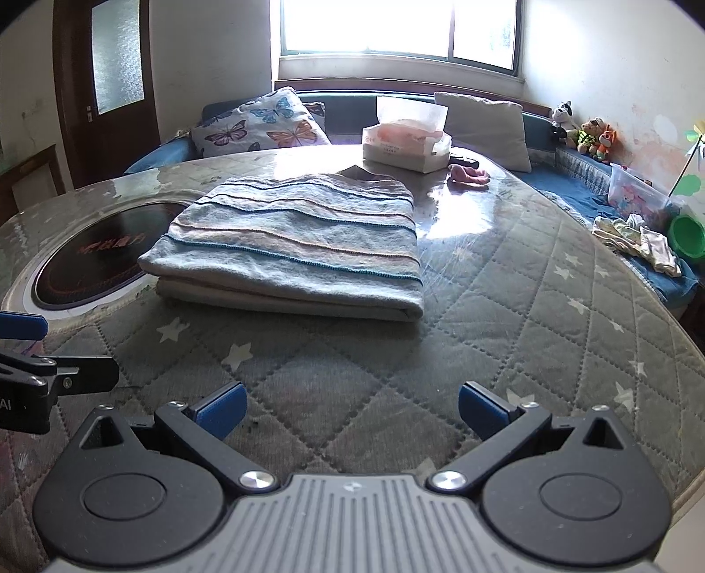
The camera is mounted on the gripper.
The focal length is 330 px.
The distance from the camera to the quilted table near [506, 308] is 0.22m.
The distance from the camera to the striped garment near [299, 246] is 0.24m.
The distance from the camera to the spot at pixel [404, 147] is 0.44m.
